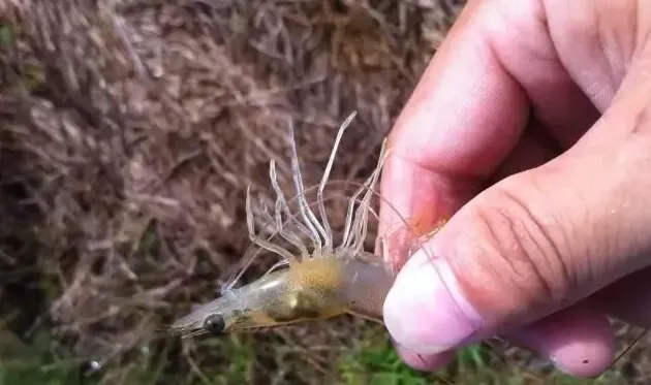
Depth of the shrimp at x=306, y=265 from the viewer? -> Approximately 8.7 in.
